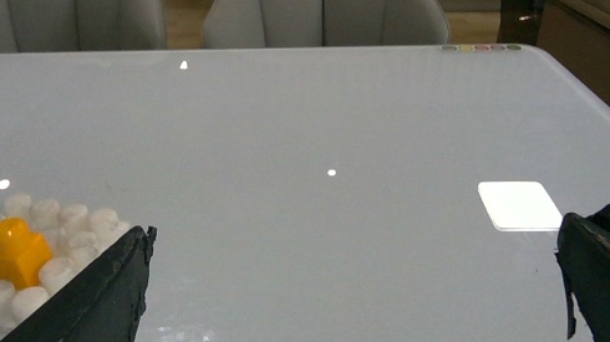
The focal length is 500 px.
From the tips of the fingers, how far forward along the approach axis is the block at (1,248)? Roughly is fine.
About 19 cm along the axis.
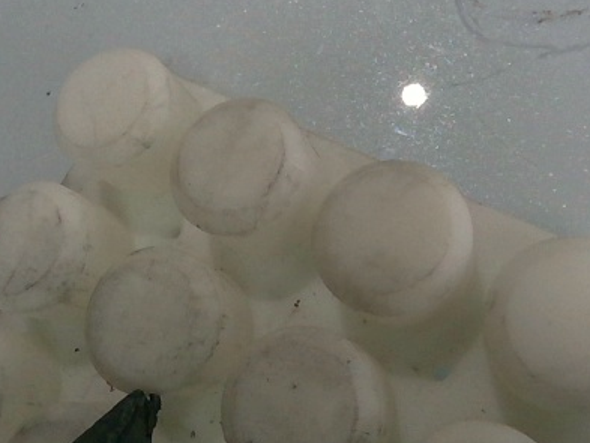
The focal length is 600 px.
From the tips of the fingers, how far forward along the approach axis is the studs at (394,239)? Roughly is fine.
About 1 cm along the axis.
